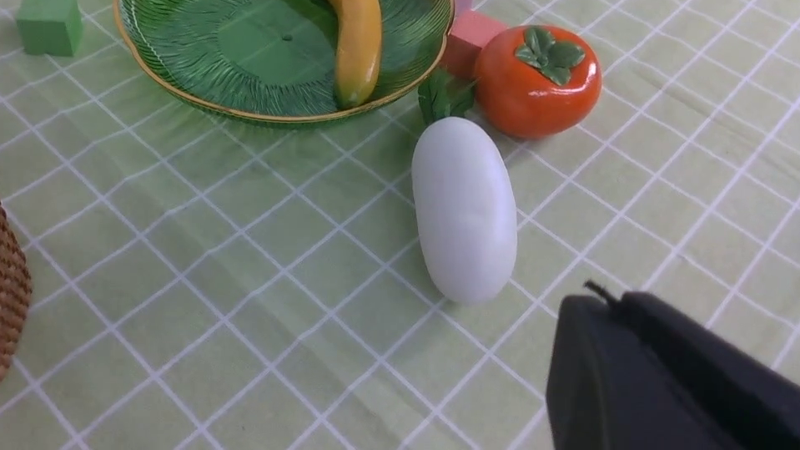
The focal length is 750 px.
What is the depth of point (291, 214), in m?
0.497
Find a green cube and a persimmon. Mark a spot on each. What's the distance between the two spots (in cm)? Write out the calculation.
Green cube: pixel (48, 12), depth: about 56.2 cm
Persimmon: pixel (538, 63), depth: about 49.8 cm
Gap across the image: about 34.8 cm
Depth gap = 56.2 - 49.8 = 6.4 cm
Total distance = sqrt(gap across the image^2 + depth gap^2) = sqrt(34.8^2 + 6.4^2) = 35.4 cm
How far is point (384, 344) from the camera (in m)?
0.434
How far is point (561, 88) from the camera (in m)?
0.494
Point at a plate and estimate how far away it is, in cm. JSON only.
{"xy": [227, 27], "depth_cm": 61.5}
